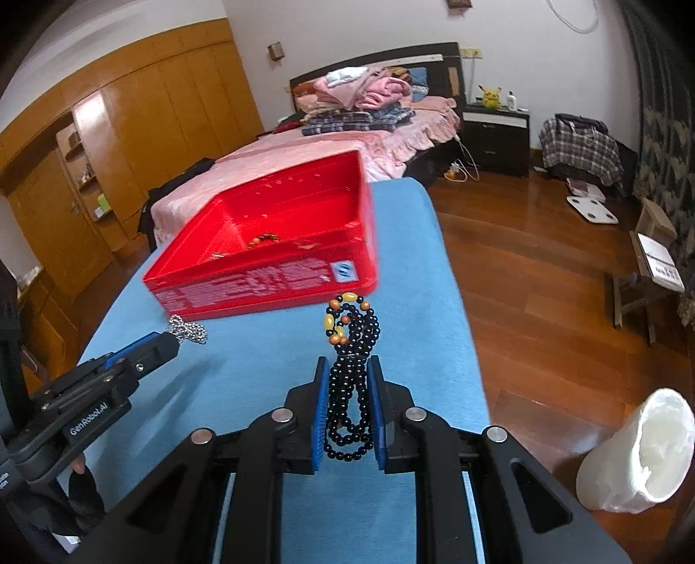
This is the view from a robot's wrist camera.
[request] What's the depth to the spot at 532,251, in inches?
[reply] Estimated at 35.6 in.
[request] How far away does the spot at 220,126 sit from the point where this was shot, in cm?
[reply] About 259.7 cm from the camera.
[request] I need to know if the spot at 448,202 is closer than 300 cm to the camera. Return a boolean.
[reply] true
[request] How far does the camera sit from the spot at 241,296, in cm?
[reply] The camera is 22.6 cm from the spot at 241,296.
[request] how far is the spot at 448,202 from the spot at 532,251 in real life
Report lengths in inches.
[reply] approx 22.3 in
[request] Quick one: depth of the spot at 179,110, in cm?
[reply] About 208.7 cm.
